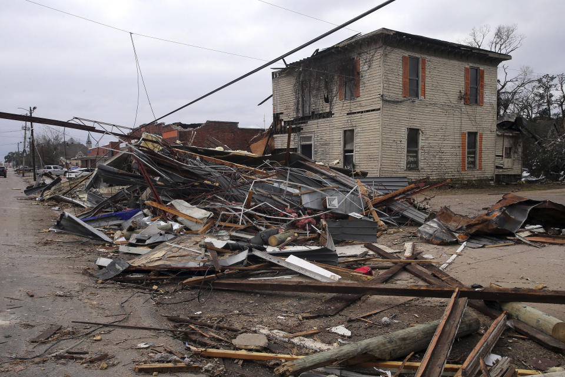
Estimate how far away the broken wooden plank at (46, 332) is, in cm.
329.9
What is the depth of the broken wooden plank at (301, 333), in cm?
347.7
